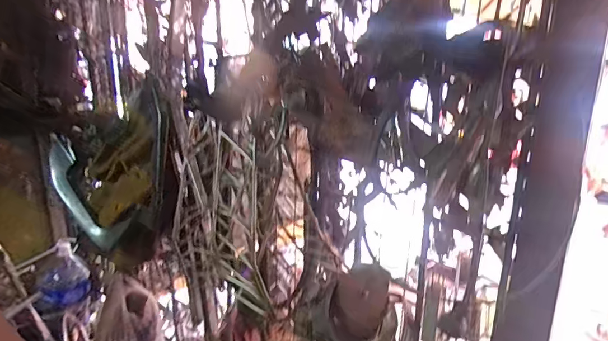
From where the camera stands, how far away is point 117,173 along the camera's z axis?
0.713 metres

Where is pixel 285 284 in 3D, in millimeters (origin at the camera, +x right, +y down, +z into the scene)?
(-44, 275, 941)

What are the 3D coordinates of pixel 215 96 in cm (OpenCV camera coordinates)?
(-17.0, -14.1, 74.9)

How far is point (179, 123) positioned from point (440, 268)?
484 mm

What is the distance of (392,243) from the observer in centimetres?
67.5

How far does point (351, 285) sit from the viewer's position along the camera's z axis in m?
0.622

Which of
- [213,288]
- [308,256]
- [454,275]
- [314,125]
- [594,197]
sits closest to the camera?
[454,275]

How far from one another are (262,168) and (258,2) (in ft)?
1.068

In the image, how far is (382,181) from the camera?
0.668 meters

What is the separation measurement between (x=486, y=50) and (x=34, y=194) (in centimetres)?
145.4

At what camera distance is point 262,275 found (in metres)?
0.924

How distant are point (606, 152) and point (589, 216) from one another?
354 mm

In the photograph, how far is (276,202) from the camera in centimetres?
86.5

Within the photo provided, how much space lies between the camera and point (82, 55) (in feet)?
3.396

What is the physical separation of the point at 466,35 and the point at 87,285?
149.6 centimetres

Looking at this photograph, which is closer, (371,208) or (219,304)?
(371,208)

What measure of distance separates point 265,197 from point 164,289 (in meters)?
0.527

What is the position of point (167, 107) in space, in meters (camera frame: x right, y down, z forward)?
(-0.228, -0.105, 0.648)

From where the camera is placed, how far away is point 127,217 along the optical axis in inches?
26.62

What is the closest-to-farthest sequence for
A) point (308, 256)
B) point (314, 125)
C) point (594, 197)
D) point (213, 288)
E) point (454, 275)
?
point (454, 275), point (314, 125), point (308, 256), point (213, 288), point (594, 197)

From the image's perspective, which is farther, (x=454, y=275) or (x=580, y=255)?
(x=580, y=255)

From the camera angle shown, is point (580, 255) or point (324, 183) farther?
point (580, 255)

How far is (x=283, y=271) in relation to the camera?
934mm
